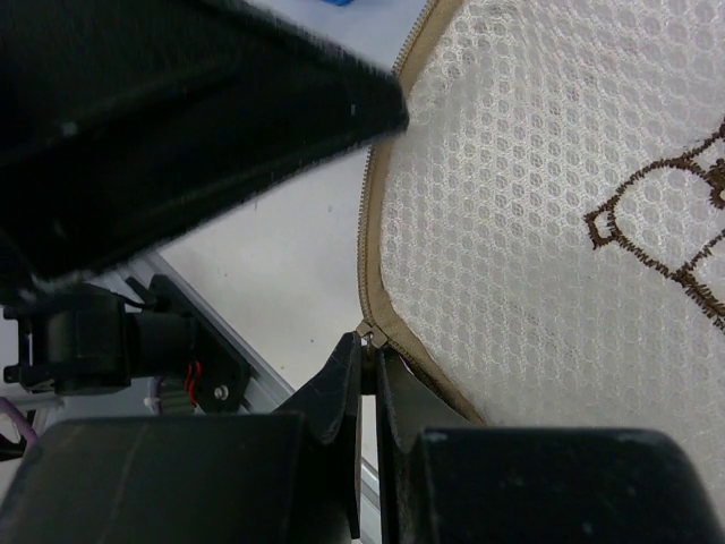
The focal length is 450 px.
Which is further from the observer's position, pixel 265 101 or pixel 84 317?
pixel 84 317

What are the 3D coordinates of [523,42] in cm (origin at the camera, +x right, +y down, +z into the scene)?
(3.7, -5.8, 10.8)

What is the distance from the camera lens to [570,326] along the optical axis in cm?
11.0

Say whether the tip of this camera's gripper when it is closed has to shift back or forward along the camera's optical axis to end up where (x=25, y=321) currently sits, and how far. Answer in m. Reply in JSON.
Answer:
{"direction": "forward", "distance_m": 0.179}

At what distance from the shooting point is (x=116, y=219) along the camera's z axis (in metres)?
0.087

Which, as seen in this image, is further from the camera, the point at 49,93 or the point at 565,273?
the point at 565,273

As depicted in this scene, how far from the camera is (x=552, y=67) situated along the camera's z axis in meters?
0.106

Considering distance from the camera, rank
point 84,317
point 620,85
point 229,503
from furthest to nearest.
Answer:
point 84,317, point 620,85, point 229,503

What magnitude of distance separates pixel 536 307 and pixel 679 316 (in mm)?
31

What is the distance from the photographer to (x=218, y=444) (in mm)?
33

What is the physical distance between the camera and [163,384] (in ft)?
1.570

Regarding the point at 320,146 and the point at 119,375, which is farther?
the point at 119,375

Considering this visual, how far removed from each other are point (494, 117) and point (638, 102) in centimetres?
3.2

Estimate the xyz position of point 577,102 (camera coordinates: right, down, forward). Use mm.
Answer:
(49, -42, 105)

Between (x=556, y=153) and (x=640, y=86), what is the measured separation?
0.072ft

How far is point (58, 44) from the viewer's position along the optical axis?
0.243ft

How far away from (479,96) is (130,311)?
0.477m

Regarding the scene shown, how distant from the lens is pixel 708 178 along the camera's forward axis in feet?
0.313

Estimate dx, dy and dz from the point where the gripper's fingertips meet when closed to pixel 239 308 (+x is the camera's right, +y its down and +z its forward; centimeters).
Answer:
(-12.6, 1.1, 27.9)

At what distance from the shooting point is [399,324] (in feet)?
0.414

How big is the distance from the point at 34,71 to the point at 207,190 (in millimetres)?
33

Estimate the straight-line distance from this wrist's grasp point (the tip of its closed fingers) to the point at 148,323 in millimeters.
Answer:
328

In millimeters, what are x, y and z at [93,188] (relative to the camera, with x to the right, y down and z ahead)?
(-53, -17, 84)

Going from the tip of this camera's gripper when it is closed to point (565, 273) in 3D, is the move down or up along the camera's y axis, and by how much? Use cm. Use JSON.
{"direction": "up", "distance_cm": 1.9}

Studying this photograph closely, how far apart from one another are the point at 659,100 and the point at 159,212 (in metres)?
0.110

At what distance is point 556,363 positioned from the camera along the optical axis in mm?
112

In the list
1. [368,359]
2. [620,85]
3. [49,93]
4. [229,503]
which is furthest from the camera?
[368,359]
